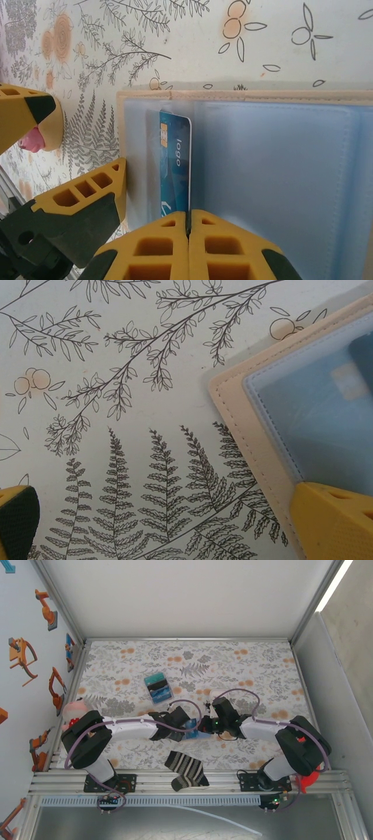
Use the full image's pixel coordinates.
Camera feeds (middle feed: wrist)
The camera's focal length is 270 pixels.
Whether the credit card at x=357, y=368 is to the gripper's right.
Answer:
Yes.
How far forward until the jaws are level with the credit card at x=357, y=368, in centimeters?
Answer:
Approx. 1.5 centimeters.
